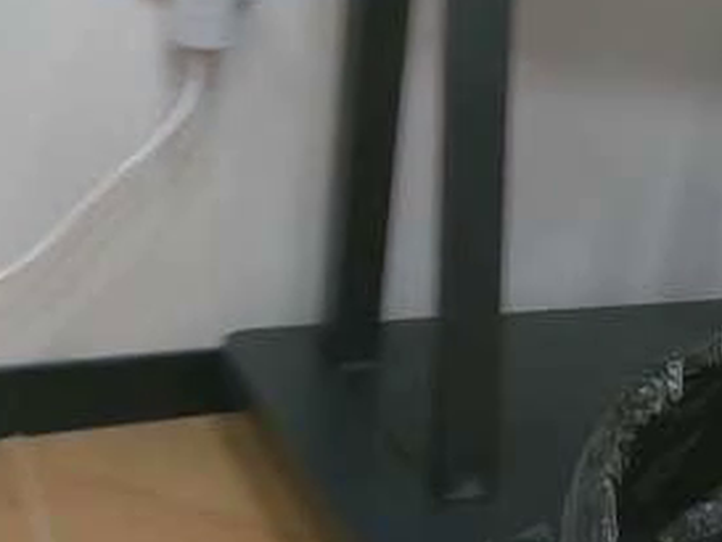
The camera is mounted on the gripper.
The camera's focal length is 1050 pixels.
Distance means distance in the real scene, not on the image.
**Question:** Tell me the distance between the spot at 175,350 and the spot at 442,173.
**Answer:** about 367mm

**Question:** Quick one: depth of the spot at 638,297?
**Answer:** about 1085mm

**Question:** How far does the camera sit from the spot at 411,302?
**Answer:** about 975mm

**Question:** What distance separates the spot at 175,350 from the camera?
**Answer:** about 902mm

**Question:** How far from the camera would you say the spot at 442,173 is?
**Answer:** about 622mm

**Question:** From the camera's point of view, which is nearer: the spot at 70,194 or the spot at 445,101?
**Answer:** the spot at 445,101

